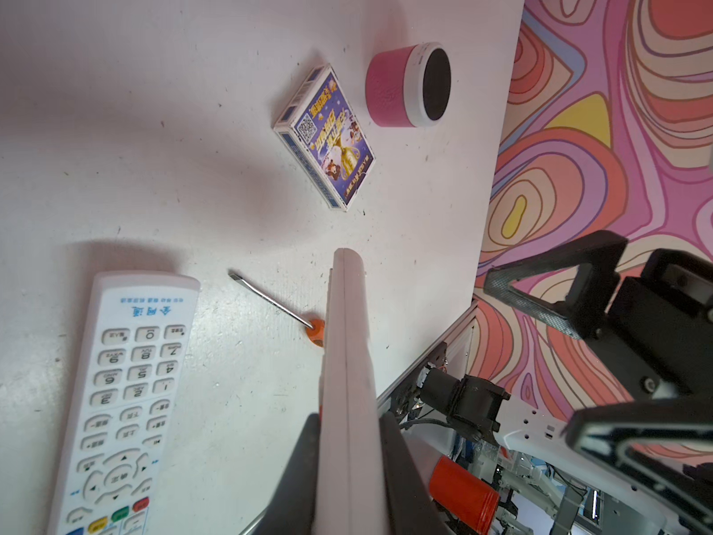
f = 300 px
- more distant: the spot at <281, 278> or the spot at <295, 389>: spot at <295, 389>
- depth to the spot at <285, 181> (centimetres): 23.0
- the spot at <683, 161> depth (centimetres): 50.8
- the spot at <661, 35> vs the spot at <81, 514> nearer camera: spot at <81, 514>
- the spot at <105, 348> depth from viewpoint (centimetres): 14.5
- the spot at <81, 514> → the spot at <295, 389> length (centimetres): 16.8
